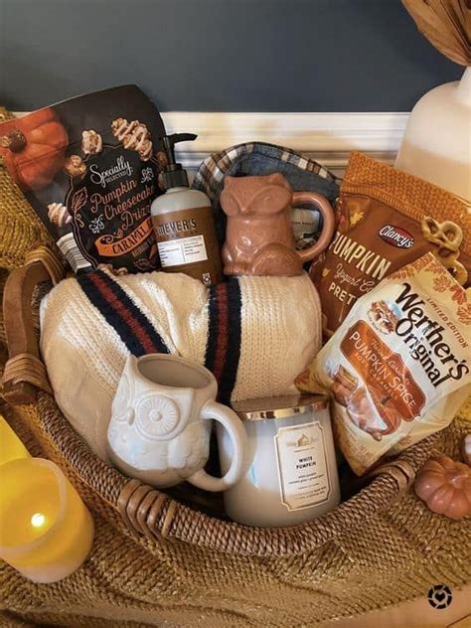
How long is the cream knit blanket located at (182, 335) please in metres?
0.333
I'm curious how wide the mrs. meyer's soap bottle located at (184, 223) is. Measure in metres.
0.074
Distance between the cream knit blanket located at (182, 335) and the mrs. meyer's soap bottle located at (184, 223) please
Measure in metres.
0.149
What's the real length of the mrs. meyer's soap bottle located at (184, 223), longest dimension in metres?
0.187
